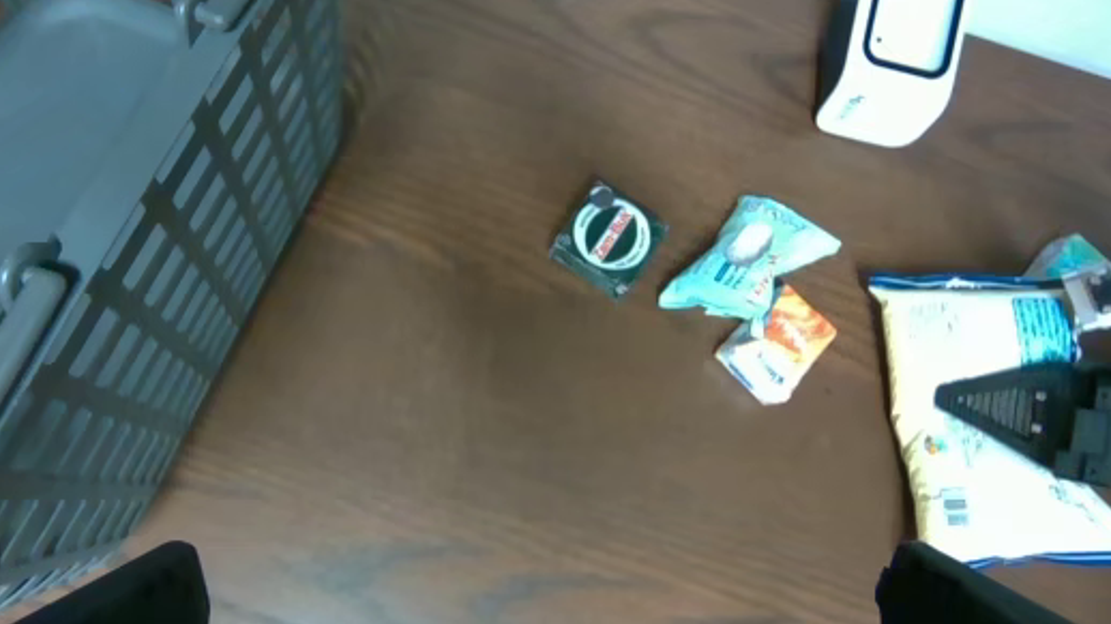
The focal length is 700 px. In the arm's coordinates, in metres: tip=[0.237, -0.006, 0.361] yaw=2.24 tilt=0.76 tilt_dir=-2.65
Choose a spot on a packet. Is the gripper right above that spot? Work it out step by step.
Packet: pixel (773, 241)
Spot straight below the gripper: (437, 551)
Error right in the picture: about 0.224 m
Error up in the picture: about 0.216 m
Picture right, in the arm's axes = (cos(yaw), sin(yaw)) = (cos(2.24), sin(2.24)) = (-0.620, 0.784)
Picture up, in the arm's axes = (-sin(yaw), cos(yaw)) = (-0.784, -0.620)
Move = error right * picture right + error up * picture up = 0.224 * (-0.620, 0.784) + 0.216 * (-0.784, -0.620) = (-0.308, 0.042) m
Goal = tip + move = (0.237, -0.006) + (-0.308, 0.042) = (-0.071, 0.036) m
Length of the move = sqrt((-0.308)^2 + 0.042^2) = 0.311 m
Lined up (within 0.02 m)? 0.311 >= 0.02, so no
